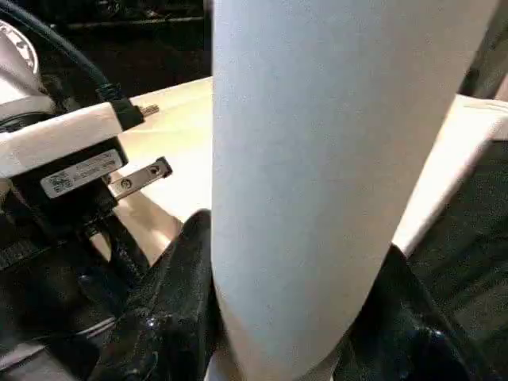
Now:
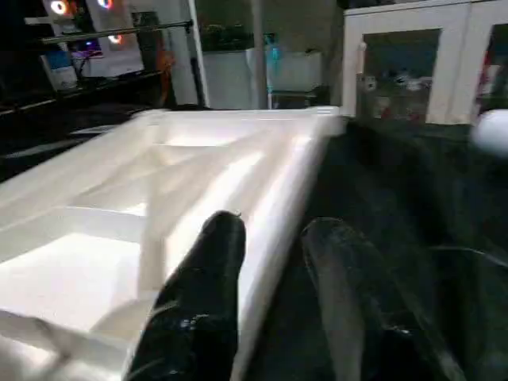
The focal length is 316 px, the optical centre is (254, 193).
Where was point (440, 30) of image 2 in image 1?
out of view
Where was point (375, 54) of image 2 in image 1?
out of view
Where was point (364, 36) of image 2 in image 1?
out of view
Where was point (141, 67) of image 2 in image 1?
out of view
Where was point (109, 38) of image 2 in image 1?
out of view
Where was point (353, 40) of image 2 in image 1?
out of view
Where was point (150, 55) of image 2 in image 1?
out of view
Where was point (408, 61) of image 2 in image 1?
out of view
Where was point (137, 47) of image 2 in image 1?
out of view
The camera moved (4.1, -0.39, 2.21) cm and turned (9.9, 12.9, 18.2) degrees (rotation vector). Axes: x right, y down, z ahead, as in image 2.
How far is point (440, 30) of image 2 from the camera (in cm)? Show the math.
Same point in image 1: out of view, so can't triangulate
Depth ≈ 96.6 cm
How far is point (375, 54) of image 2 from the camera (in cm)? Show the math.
Same point in image 1: out of view, so can't triangulate
Depth ≈ 110.6 cm
